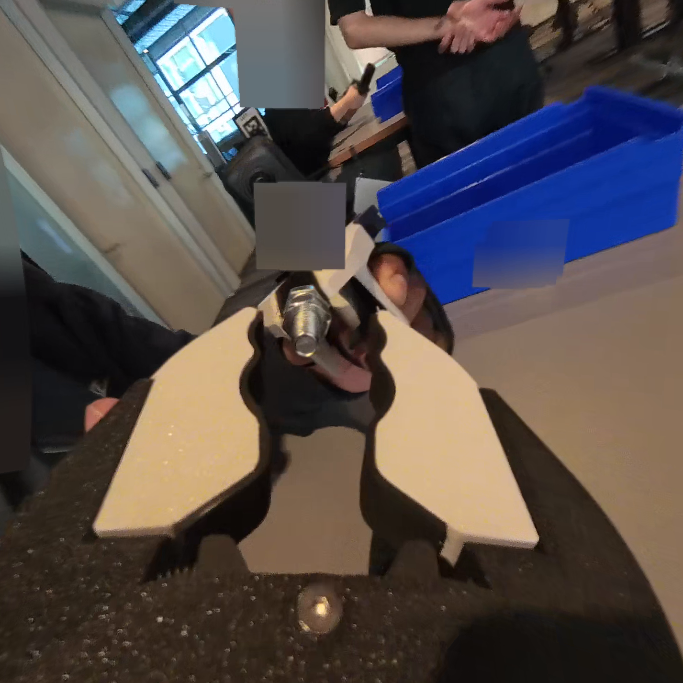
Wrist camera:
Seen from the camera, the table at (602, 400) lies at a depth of 28.8cm.
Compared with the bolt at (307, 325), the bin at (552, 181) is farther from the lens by 21.8cm.
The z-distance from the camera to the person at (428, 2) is 102.4cm.
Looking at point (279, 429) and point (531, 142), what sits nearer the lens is point (279, 429).
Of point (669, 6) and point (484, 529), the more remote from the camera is point (669, 6).
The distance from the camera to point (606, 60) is 321.6cm.
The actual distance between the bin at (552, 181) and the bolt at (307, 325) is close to 32.2cm.
